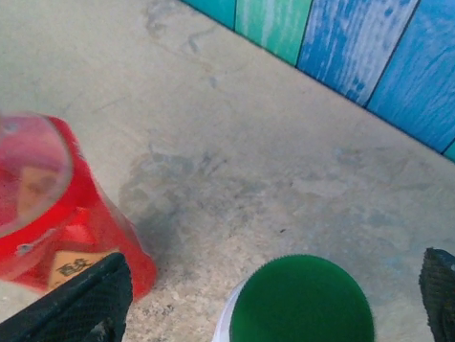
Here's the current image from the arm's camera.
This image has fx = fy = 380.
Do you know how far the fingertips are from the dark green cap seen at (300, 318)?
1.6 centimetres
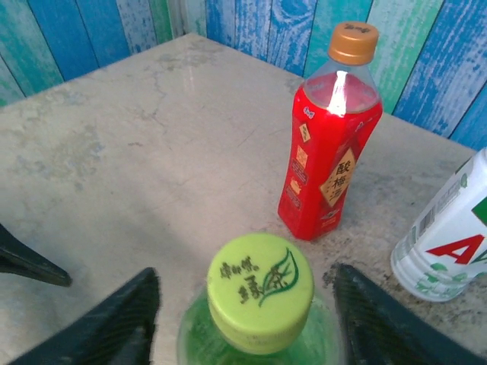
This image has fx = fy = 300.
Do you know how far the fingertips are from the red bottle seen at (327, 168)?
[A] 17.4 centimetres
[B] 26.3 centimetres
[A] 17.4 centimetres
